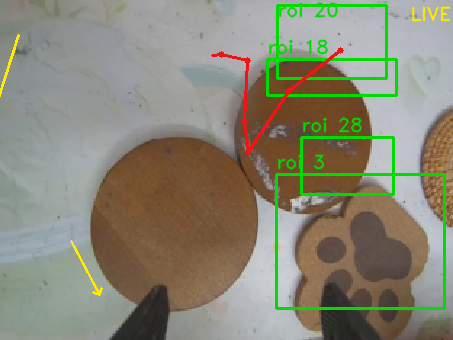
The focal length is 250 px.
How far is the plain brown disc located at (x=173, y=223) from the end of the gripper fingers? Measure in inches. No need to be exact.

4

